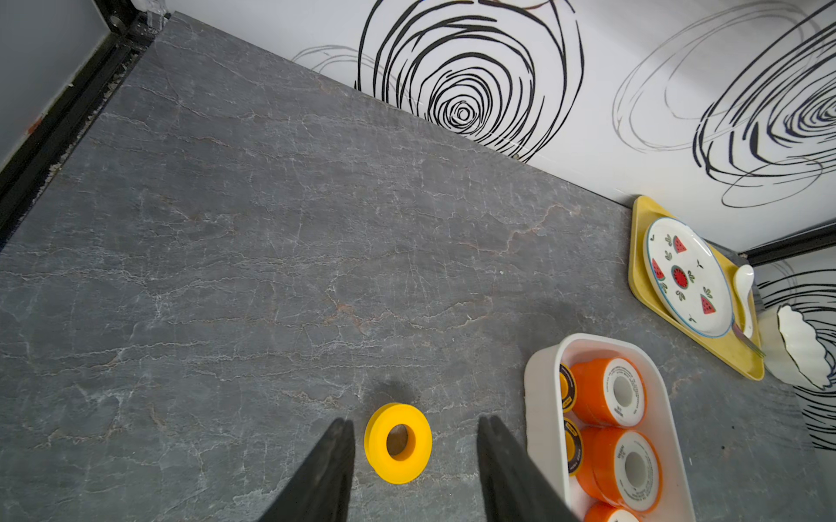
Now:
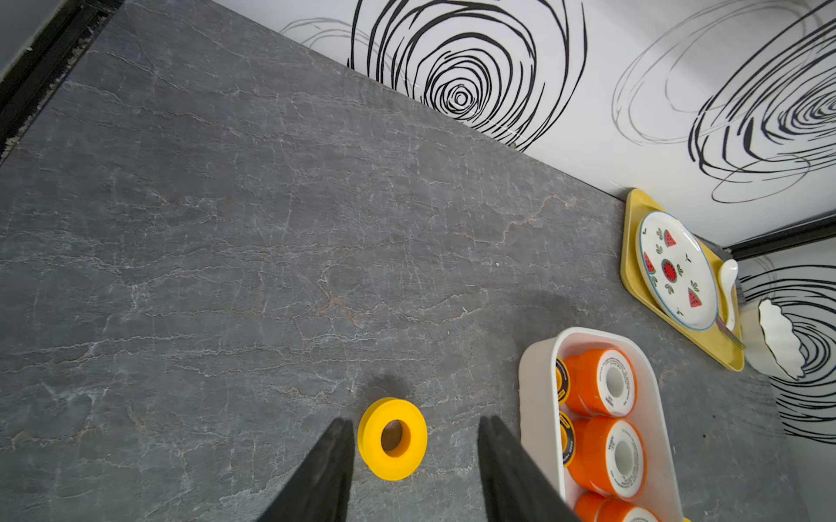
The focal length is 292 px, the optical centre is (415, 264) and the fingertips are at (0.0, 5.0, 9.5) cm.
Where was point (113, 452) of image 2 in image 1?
[137, 450]
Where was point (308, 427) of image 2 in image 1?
[316, 430]
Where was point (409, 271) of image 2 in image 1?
[414, 280]
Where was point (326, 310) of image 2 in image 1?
[334, 318]
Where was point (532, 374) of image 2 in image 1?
[537, 381]
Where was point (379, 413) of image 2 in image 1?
[384, 418]
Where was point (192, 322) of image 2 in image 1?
[209, 330]
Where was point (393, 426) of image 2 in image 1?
[399, 431]
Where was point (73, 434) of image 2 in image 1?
[102, 433]
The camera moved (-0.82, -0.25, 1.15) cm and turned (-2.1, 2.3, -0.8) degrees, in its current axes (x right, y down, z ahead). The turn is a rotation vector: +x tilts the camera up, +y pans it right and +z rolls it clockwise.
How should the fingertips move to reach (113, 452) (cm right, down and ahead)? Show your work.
Match in image 1: (137, 450)
Lens distortion: small
Corrected for the turn = (137, 450) rotated by (2.1, -2.3, 0.8) degrees = (118, 438)
Parallax in y = 438 − 452 = -14 px
Pixels from centre = 438 − 264 = 174 px
Depth = (focal length × move down − pixels from centre × move ahead) ÷ parallax = (292 × (-0.25) − 174 × 1.15) ÷ (-14) = (-73 − 200.1) ÷ (-14) = -273.1 ÷ (-14) = 19.5 cm
Right of the camera ≈ -20.2 cm
Down from the camera ≈ 11.8 cm
Offset = (right, down, depth) − fingertips = (-20.2, 11.8, 19.5) − (0.0, 5.0, 9.5) = (-20.2, 6.8, 10.0) cm
Would the fingertips close on that exact spot? no
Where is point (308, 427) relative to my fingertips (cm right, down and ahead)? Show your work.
Match in image 1: (316, 430)
Lens distortion: small
Corrected for the turn = (316, 430) rotated by (2.1, -2.3, 0.8) degrees = (303, 417)
Parallax in y = 417 − 427 = -10 px
Pixels from centre = 417 − 264 = 153 px
Depth = (focal length × move down − pixels from centre × move ahead) ÷ parallax = (292 × (-0.25) − 153 × 1.15) ÷ (-10) = (-73 − 175.95) ÷ (-10) = -248.95 ÷ (-10) = 24.9 cm
Right of the camera ≈ -9.1 cm
Down from the camera ≈ 13.0 cm
Offset = (right, down, depth) − fingertips = (-9.1, 13.0, 24.9) − (0.0, 5.0, 9.5) = (-9.1, 8.0, 15.4) cm
Would the fingertips close on that exact spot? no
